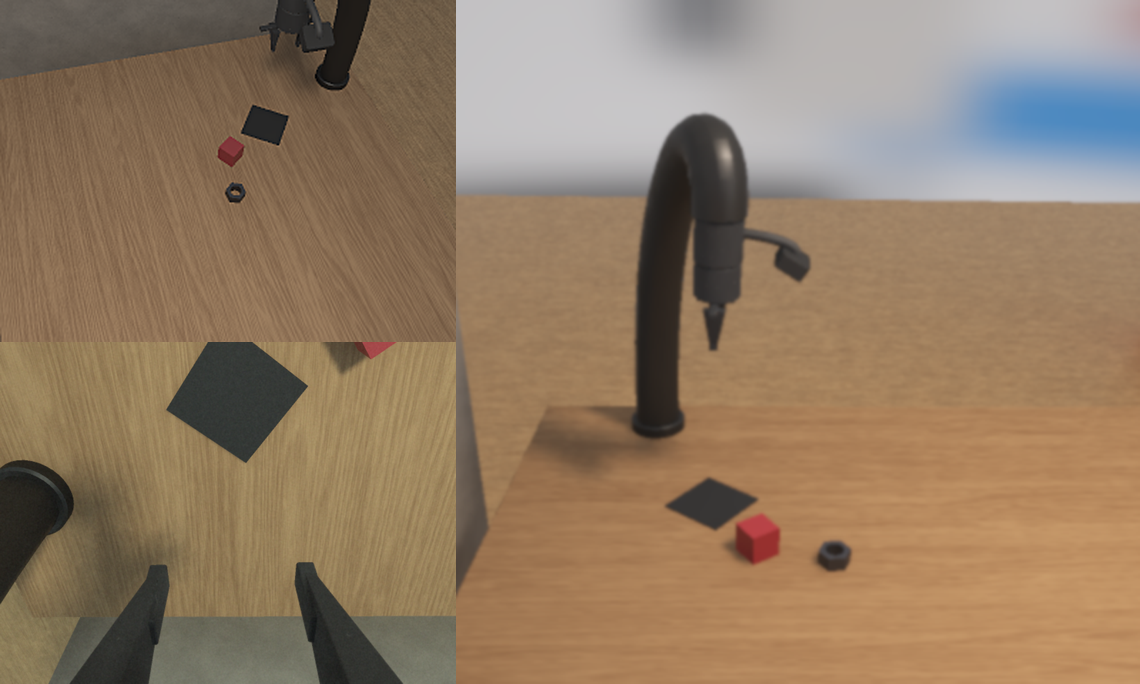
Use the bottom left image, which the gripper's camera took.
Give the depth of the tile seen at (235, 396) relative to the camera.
35.9 cm from the camera.

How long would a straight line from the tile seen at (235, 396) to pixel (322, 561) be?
Roughly 23.1 cm in a straight line.

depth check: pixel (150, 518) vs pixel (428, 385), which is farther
It's pixel (150, 518).

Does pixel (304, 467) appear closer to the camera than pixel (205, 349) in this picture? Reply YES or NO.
NO.

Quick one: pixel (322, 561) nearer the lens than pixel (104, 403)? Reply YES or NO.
NO.

